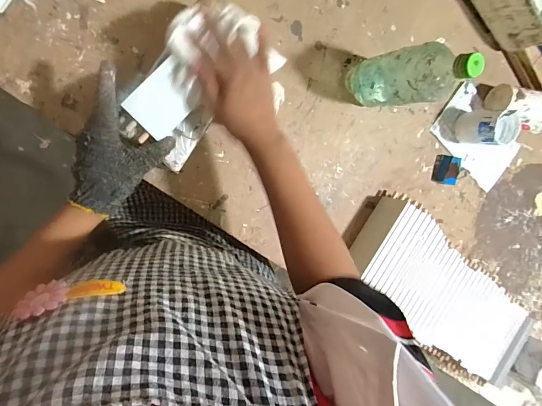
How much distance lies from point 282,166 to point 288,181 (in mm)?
21

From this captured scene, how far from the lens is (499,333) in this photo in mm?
845

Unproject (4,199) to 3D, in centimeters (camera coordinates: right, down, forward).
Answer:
(-91.5, -1.2, 112.0)

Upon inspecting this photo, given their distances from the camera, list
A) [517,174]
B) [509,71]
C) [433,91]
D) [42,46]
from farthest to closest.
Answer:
[517,174], [509,71], [433,91], [42,46]

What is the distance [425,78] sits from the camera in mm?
495

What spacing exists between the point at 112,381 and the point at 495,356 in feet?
3.087

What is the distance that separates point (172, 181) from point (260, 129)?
0.579 feet

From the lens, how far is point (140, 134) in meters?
0.428

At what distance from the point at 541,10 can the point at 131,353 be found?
824 millimetres

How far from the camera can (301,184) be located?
0.431 meters

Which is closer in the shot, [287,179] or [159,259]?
[159,259]

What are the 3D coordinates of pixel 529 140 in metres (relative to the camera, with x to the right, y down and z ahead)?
(0.601, -0.146, 0.860)

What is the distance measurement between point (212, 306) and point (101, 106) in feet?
0.864

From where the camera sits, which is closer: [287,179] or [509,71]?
[287,179]

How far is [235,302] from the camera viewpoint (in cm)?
27.5

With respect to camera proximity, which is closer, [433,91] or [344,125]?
[433,91]

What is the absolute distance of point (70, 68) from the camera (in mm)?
440

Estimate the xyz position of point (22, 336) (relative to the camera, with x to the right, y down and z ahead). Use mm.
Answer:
(-163, 88, 215)

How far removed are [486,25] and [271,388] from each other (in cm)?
79.8

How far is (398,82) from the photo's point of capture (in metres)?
0.521

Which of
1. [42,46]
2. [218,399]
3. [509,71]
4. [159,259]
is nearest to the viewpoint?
[218,399]

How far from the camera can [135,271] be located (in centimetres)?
29.9

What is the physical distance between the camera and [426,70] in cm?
48.9
